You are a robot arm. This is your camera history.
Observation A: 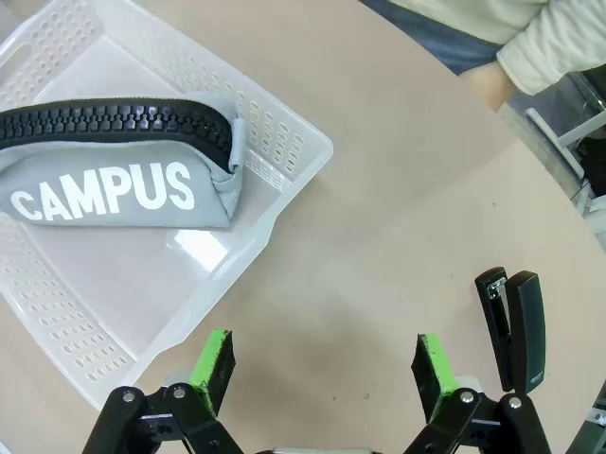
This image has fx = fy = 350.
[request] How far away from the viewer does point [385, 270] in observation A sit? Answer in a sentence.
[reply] The camera is separated from point [385, 270] in observation A by 0.248 metres.
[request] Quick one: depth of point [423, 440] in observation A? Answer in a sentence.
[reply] The z-distance from the camera to point [423, 440] in observation A is 0.075 metres.
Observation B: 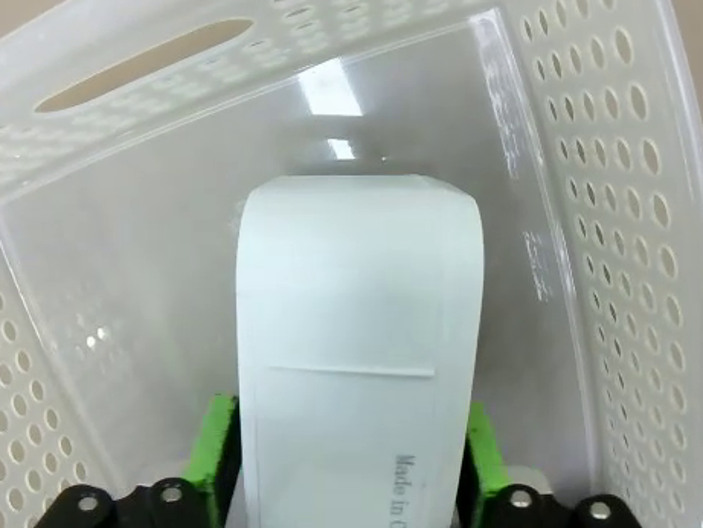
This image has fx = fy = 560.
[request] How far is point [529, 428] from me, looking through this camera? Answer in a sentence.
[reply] The depth of point [529, 428] is 0.177 metres.
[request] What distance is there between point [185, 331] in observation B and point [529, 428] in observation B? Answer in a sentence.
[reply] Point [185, 331] in observation B and point [529, 428] in observation B sit about 0.121 metres from each other.
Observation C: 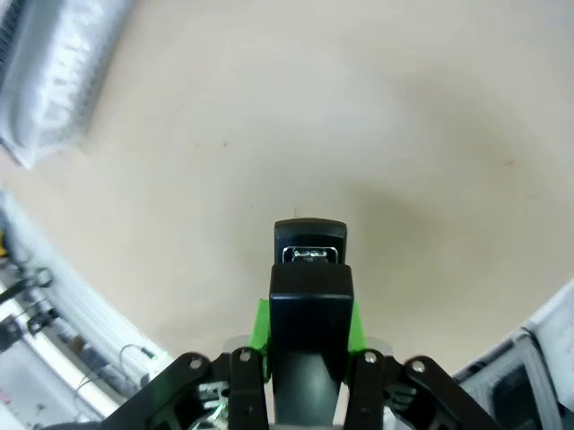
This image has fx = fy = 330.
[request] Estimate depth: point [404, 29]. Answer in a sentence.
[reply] Measured from the camera, point [404, 29] is 0.175 metres away.
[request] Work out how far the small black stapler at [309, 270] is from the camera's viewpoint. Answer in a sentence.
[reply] Measured from the camera, the small black stapler at [309, 270] is 0.115 metres away.
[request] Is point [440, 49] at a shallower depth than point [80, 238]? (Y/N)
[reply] Y
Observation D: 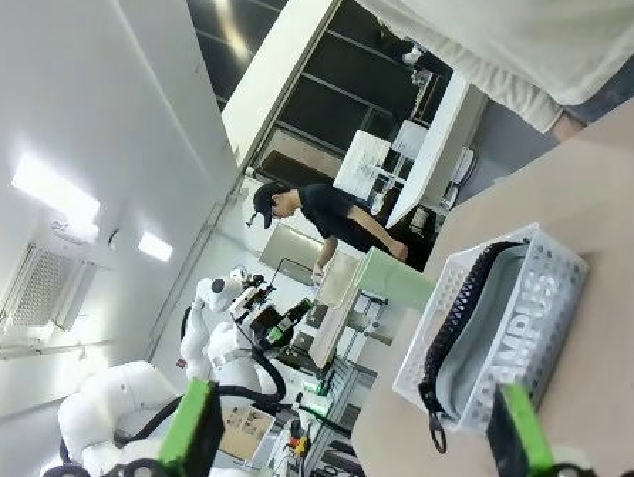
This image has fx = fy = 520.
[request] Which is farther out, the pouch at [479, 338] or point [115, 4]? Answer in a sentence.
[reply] Comparing the pouch at [479, 338] with point [115, 4], the object at greater depth is point [115, 4].
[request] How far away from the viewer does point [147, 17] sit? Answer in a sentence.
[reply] The distance from the camera to point [147, 17] is 3.290 metres.
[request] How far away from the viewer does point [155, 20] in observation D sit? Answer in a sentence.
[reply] In camera coordinates, point [155, 20] in observation D has a depth of 3.402 metres.
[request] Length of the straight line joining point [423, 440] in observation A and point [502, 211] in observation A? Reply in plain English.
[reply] Straight-line distance, point [423, 440] in observation A to point [502, 211] in observation A: 0.241 metres.
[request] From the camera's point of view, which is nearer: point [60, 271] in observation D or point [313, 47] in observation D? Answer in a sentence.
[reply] From the camera's viewpoint, the closer of point [60, 271] in observation D and point [313, 47] in observation D is point [60, 271] in observation D.
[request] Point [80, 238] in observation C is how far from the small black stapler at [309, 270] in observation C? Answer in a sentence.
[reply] Point [80, 238] in observation C lies at a distance from the small black stapler at [309, 270] in observation C of about 0.416 metres.
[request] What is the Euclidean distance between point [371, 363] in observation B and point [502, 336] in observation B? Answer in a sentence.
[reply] Going straight from point [371, 363] in observation B to point [502, 336] in observation B covers 0.084 metres.
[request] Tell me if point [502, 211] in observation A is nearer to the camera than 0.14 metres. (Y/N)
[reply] N
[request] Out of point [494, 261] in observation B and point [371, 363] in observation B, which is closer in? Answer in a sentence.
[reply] Comparing point [494, 261] in observation B and point [371, 363] in observation B, the smaller distance from the camera belongs to point [371, 363] in observation B.
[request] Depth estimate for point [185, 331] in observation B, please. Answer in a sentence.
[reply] Seen from the camera, point [185, 331] in observation B lies at a depth of 0.181 metres.
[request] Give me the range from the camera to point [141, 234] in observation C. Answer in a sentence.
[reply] The camera sees point [141, 234] in observation C at a depth of 0.346 metres.
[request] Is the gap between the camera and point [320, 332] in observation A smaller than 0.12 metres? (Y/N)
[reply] N
